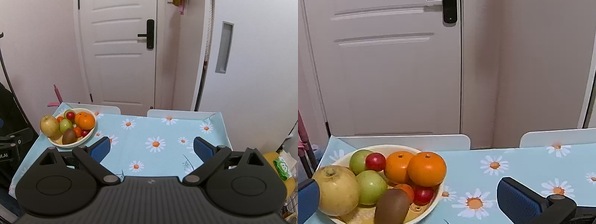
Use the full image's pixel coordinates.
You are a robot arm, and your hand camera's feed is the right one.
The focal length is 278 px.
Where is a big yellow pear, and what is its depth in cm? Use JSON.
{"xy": [336, 189], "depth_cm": 35.0}
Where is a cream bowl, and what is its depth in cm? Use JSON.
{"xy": [416, 218], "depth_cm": 36.7}
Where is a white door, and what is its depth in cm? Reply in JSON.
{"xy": [382, 9], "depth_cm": 125.6}
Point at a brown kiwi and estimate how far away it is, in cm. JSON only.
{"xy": [391, 208], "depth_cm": 37.3}
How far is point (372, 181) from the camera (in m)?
0.413
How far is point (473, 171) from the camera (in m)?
0.493
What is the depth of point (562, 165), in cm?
47.8
